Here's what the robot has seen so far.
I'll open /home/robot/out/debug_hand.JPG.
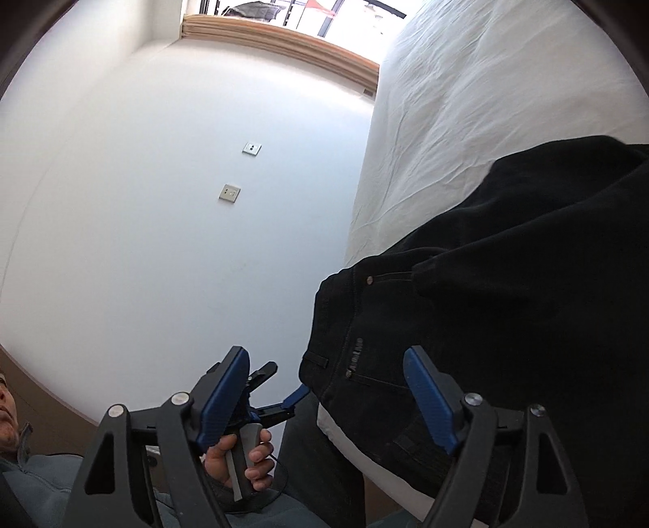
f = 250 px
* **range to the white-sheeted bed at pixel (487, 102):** 17.0 centimetres.
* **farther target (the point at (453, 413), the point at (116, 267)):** The point at (116, 267).
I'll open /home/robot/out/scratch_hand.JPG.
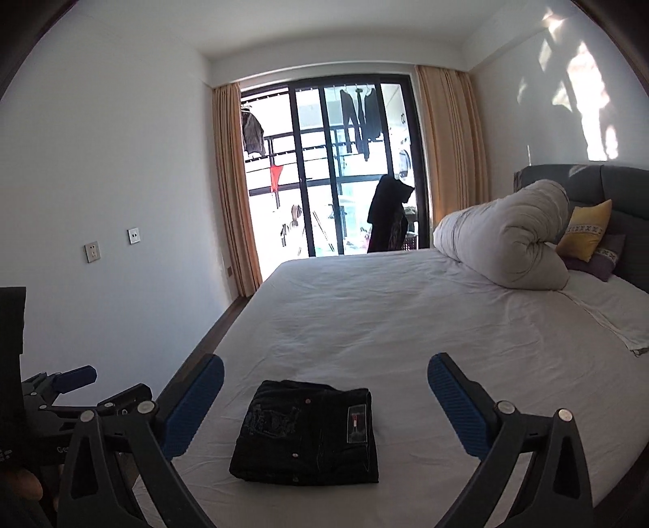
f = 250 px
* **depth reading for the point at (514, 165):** 165.6 centimetres.
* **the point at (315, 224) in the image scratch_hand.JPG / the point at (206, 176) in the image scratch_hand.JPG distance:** 140.8 centimetres.
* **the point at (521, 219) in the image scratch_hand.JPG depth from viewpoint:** 72.7 centimetres.
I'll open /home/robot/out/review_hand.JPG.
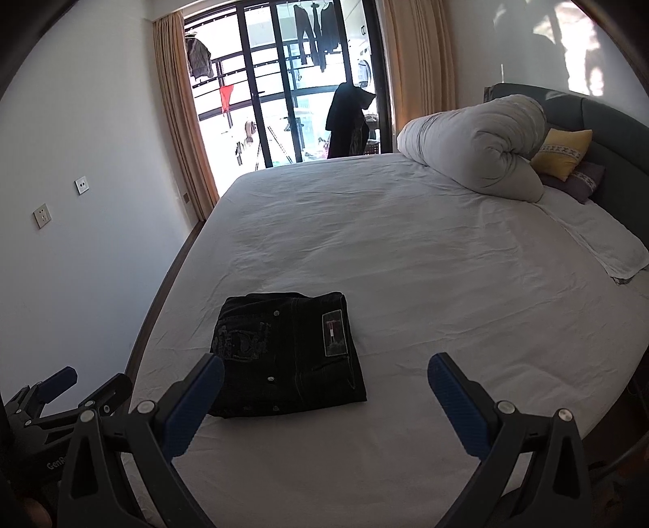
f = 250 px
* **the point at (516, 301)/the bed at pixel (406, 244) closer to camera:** The point at (516, 301).
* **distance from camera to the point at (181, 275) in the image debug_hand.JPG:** 88.2 centimetres.
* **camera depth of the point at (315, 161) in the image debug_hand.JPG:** 123.2 centimetres.
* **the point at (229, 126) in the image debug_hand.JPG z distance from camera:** 108.8 centimetres.
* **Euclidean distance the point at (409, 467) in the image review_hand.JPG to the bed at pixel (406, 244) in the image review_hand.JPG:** 51.3 centimetres.
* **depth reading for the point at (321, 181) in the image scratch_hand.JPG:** 273.0 centimetres.
